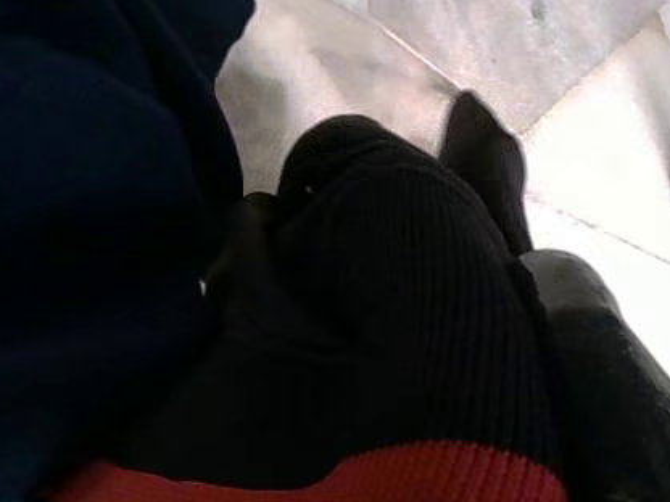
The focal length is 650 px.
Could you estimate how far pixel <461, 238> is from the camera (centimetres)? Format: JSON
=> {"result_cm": 7.4}
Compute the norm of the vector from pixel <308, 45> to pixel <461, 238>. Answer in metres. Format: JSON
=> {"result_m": 0.609}
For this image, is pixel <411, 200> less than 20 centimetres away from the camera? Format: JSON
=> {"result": true}
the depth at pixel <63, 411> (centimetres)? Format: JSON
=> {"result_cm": 10.7}
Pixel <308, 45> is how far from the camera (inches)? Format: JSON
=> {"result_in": 25.5}
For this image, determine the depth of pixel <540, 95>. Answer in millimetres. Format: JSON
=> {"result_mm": 640}
